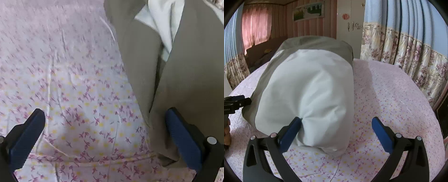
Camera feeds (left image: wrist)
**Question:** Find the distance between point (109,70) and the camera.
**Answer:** 19.1 centimetres

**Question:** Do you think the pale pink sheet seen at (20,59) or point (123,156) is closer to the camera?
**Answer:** Point (123,156)

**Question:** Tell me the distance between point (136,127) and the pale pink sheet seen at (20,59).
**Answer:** 17.3 centimetres

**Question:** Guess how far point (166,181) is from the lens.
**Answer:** 11.8 centimetres

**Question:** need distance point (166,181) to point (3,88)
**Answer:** 20.5 centimetres

